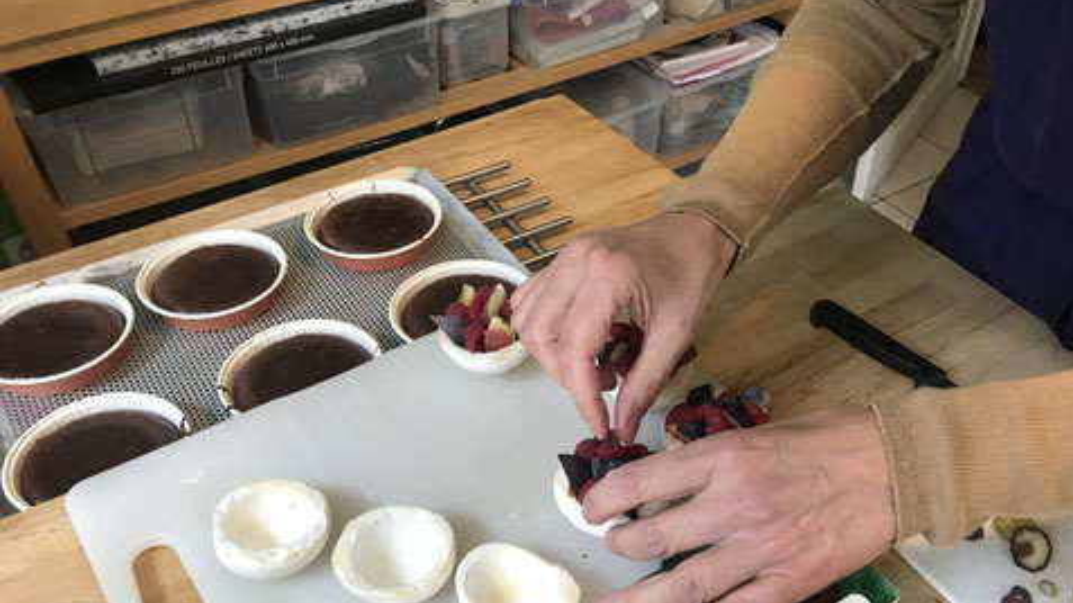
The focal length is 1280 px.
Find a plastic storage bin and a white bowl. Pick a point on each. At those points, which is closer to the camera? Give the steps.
Plastic storage bin: pixel (142, 136), depth ≈ 121.2 cm
White bowl: pixel (277, 338), depth ≈ 85.9 cm
Comparison: 85.9 < 121.2
Closer to the camera: white bowl
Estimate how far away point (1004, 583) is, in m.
0.71
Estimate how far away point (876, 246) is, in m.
0.93
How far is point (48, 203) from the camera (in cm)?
117.2
